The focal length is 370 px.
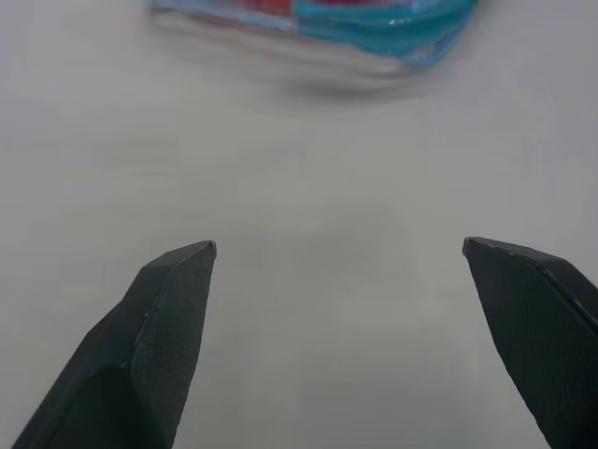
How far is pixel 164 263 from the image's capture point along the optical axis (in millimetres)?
75

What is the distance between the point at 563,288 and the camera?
66 mm

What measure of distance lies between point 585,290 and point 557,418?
0.02 meters

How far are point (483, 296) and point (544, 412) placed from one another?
28mm

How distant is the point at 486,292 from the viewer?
0.09m

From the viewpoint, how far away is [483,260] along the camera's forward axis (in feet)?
0.30

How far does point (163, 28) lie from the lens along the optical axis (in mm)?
212

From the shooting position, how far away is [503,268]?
82 mm

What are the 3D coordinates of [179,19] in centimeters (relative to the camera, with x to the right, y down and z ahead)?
(-7.0, -12.1, 21.3)

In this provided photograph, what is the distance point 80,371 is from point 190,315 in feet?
0.09

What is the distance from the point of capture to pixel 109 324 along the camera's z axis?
6.1 cm

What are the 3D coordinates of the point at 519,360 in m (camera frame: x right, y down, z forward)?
(0.045, 0.028, 0.075)

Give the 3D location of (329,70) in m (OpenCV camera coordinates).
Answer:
(0.015, -0.077, 0.182)

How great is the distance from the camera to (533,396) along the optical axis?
70 millimetres

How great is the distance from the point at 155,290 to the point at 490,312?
7.4 cm

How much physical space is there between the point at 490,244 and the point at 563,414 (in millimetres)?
38

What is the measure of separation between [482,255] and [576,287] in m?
0.03

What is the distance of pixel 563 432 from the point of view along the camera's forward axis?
6.2cm
